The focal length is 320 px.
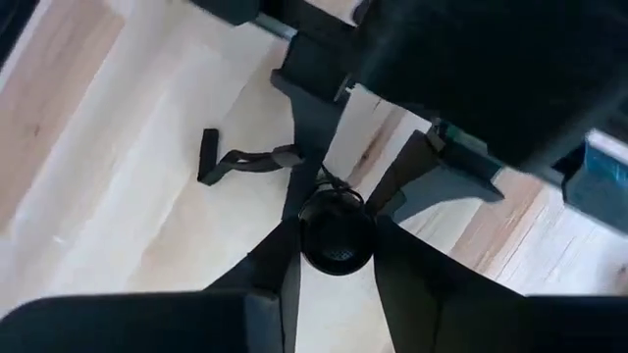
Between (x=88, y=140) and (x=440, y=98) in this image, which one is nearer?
(x=440, y=98)

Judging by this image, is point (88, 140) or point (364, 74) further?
point (88, 140)

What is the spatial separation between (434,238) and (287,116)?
14.0 centimetres

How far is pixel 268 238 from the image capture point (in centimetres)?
8.5

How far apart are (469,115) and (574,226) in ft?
0.761

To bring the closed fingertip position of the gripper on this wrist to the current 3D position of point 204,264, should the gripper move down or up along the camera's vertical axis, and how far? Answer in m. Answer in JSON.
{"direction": "down", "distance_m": 0.045}

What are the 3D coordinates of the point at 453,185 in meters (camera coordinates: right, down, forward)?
(0.063, 0.004, 0.140)

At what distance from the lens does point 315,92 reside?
0.125 metres

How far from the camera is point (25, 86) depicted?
224mm

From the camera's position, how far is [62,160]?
8.89 inches

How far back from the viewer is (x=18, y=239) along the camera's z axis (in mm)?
226

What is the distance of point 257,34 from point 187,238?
0.513ft

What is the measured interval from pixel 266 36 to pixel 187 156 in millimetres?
103

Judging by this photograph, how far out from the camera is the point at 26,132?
225 mm

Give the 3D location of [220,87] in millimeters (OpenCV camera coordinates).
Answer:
(-66, -65, 227)

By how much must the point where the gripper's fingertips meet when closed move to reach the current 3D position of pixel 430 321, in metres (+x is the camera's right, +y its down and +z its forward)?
(0.013, 0.010, -0.048)

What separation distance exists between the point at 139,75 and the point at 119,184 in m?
0.080

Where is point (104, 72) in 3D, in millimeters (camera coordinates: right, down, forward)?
(-150, -76, 225)

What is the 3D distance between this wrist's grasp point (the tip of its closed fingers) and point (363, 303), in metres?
0.145

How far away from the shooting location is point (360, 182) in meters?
0.227

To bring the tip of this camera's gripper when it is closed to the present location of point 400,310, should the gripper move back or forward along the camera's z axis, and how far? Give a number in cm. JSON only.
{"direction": "back", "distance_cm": 3.2}

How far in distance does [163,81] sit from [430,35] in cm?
21.1

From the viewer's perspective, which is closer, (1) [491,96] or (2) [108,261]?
(1) [491,96]

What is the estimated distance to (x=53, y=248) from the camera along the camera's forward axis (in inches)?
8.93

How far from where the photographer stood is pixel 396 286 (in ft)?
0.259
